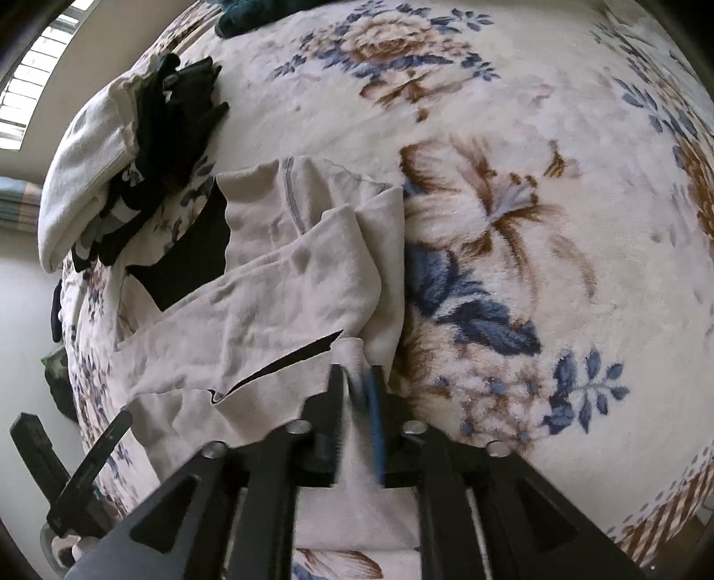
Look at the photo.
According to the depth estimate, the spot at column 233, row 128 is 26.1 centimetres from the camera.
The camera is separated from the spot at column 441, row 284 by 18.2 centimetres.
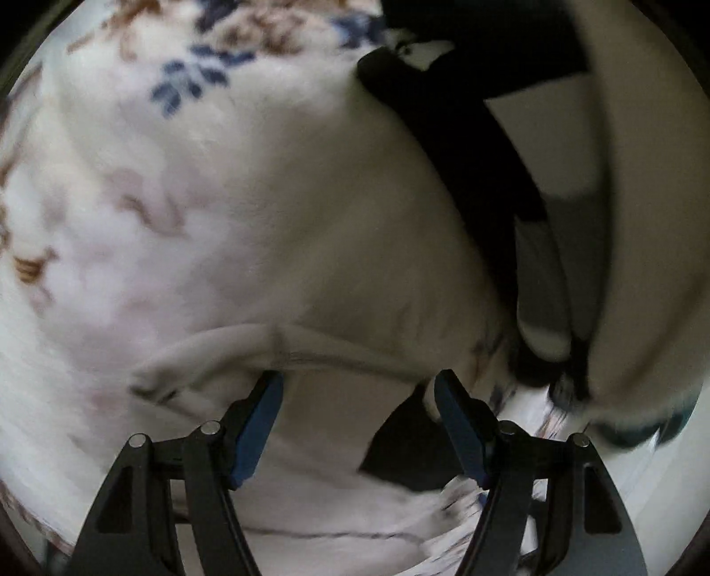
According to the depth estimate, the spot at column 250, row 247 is 8.5 centimetres from the camera.
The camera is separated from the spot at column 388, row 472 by 15.9 centimetres.
